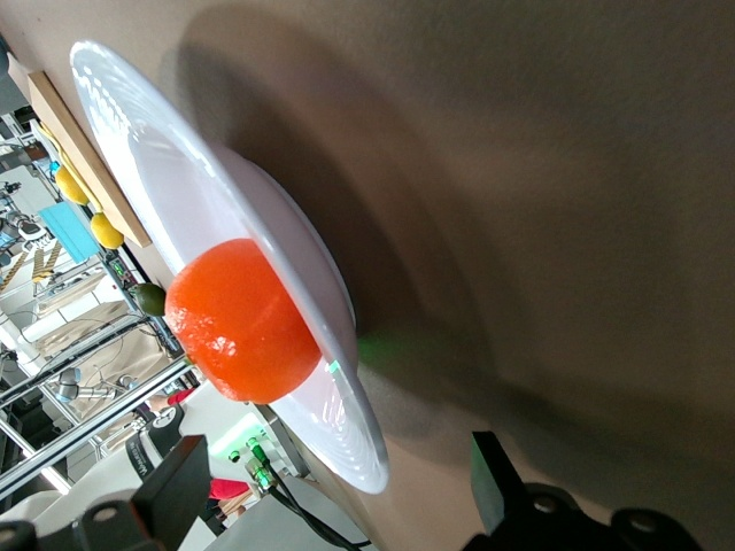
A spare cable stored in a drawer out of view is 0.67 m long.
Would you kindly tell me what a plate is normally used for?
A plate is normally used for holding or serving food.
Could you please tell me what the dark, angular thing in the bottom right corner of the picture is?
It appears to be one of the black fingers of the robot's gripper.
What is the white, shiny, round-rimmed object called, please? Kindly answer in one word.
Plate
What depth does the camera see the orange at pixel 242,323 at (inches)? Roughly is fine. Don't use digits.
Seven inches
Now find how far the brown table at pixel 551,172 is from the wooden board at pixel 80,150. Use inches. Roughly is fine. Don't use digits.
Twenty-five inches
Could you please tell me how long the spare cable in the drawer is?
The spare cable in the drawer is 0.67 m long.
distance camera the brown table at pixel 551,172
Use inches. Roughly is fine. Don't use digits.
Three inches
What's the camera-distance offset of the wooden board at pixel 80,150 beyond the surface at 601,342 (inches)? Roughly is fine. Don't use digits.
Eighteen inches
